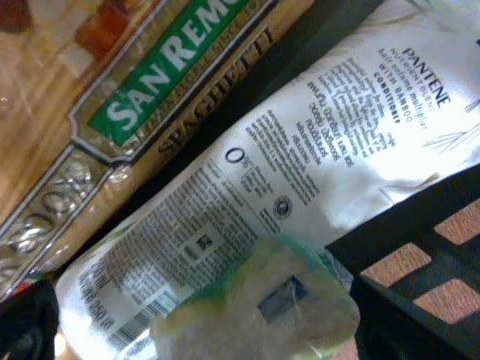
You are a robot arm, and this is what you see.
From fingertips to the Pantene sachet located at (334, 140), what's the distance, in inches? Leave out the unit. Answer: 2.5
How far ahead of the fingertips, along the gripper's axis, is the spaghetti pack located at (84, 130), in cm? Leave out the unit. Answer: 2.1
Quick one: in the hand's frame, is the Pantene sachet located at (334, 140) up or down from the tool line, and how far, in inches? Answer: 1.5 up
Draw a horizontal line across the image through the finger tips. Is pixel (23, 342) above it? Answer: no
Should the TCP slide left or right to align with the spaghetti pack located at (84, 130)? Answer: left
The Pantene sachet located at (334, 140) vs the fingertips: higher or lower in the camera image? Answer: higher
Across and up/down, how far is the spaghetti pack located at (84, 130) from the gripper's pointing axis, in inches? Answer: 1.4 left, 1.7 up
